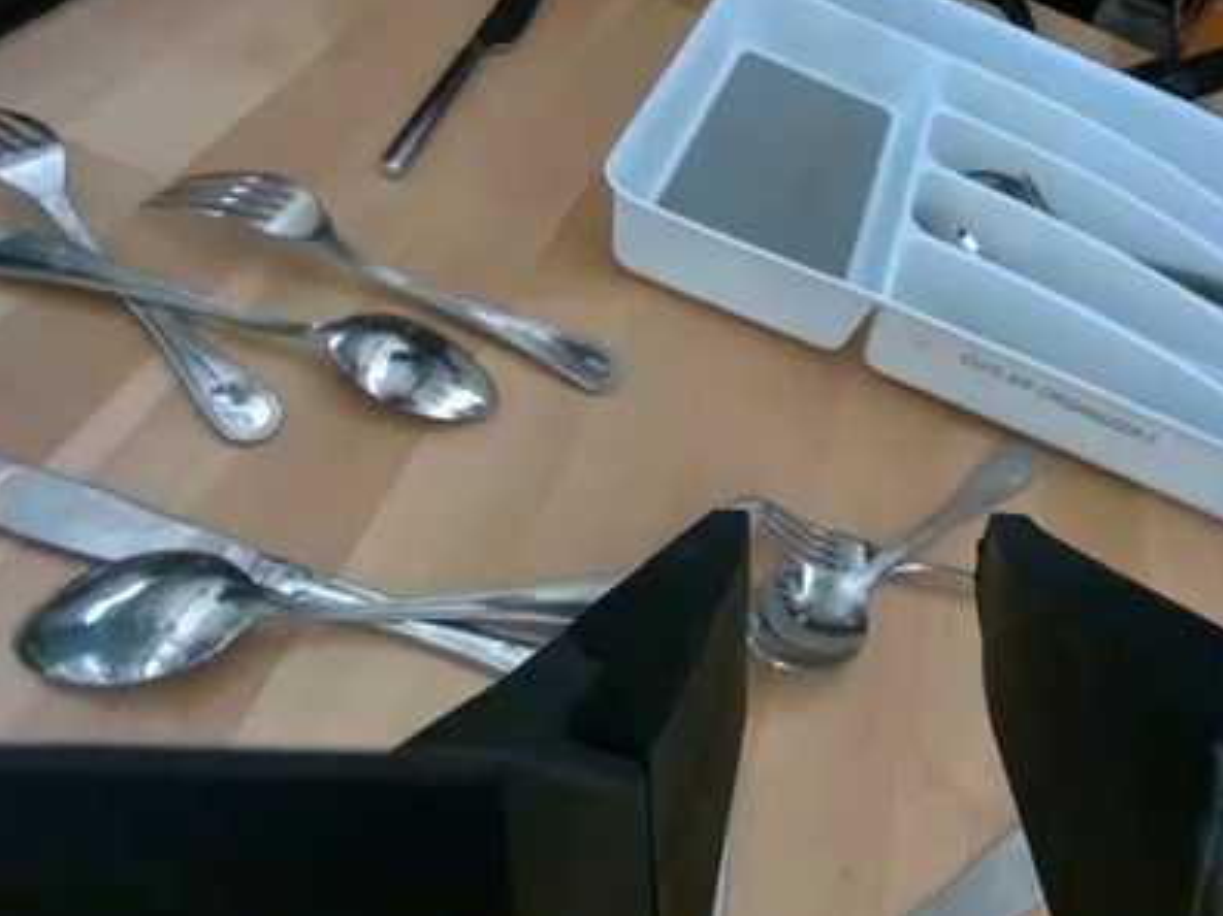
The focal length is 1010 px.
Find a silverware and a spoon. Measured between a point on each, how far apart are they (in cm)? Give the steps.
Silverware: pixel (7, 140), depth ~ 35.9 cm
Spoon: pixel (413, 372), depth ~ 35.6 cm
Gap in the image plane ~ 17.1 cm
Depth gap = 35.9 - 35.6 = 0.3 cm
Straight-line distance = sqrt(gap in the image plane**2 + depth gap**2) = sqrt(17.1**2 + 0.3**2) = 17.1 cm
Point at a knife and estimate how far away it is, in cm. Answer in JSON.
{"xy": [509, 17], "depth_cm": 52.9}
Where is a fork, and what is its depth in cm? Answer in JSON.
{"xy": [261, 202], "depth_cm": 37.3}
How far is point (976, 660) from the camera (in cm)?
35.6
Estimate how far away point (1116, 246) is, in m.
0.533
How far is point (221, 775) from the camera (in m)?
0.036
